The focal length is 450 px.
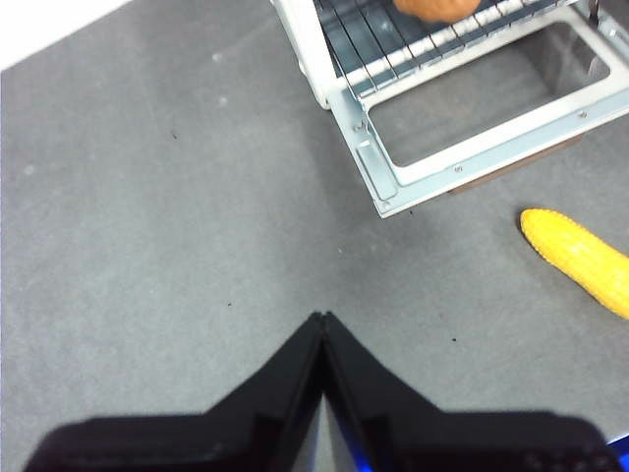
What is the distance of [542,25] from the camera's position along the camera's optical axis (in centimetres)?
45.8

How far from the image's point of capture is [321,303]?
45.7 centimetres

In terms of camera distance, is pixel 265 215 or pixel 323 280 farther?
pixel 265 215

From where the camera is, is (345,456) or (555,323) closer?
(345,456)

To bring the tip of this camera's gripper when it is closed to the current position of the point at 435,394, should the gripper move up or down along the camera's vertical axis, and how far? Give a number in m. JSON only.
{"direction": "down", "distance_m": 0.113}

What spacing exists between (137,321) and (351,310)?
24.2 cm

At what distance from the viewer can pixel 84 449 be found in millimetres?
52

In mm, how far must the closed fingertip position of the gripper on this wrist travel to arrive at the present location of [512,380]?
332

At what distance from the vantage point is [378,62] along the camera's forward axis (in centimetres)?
47.0

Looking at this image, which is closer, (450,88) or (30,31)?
(450,88)

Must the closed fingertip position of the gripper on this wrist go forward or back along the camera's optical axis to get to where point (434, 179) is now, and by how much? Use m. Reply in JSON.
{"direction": "forward", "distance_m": 0.297}

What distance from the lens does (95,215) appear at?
0.561m

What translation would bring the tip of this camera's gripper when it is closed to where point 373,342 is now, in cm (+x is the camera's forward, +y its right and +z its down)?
(30.9, 4.9, 7.3)

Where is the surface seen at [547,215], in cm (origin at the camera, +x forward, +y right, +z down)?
(39.9, 20.1, -1.9)

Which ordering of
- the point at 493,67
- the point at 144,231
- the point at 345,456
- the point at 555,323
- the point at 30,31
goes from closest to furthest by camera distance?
the point at 345,456, the point at 555,323, the point at 493,67, the point at 144,231, the point at 30,31

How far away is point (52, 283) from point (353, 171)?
1.265 ft

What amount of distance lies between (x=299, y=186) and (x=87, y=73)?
0.390m

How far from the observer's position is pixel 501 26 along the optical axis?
0.460 metres

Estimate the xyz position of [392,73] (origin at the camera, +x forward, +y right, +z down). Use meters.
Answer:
(0.474, 0.075, -0.173)

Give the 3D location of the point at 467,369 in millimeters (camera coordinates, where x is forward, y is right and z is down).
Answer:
(405, 131, 120)

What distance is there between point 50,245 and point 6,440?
22.6 cm

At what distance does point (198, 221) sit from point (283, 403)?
46.7 cm

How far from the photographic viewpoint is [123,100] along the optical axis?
61.6cm

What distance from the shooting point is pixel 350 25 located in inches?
19.29

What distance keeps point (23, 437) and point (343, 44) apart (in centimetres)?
54.9

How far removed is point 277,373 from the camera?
9.2 centimetres

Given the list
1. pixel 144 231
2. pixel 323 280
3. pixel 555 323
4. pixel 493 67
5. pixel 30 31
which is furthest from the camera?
pixel 30 31
